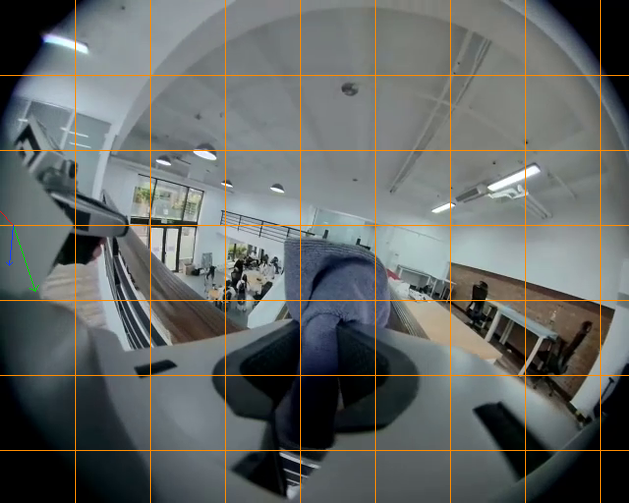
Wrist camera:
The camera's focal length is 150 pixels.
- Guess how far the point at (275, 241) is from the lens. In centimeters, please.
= 701
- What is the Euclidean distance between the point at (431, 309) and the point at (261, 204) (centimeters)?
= 772
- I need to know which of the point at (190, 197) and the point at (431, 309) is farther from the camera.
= point at (190, 197)
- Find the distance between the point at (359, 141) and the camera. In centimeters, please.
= 325
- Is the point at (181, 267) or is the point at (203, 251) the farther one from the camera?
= point at (203, 251)
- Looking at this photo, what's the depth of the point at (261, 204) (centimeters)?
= 721
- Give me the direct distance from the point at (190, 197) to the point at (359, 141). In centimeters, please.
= 797
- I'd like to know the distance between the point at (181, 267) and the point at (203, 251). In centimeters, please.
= 154
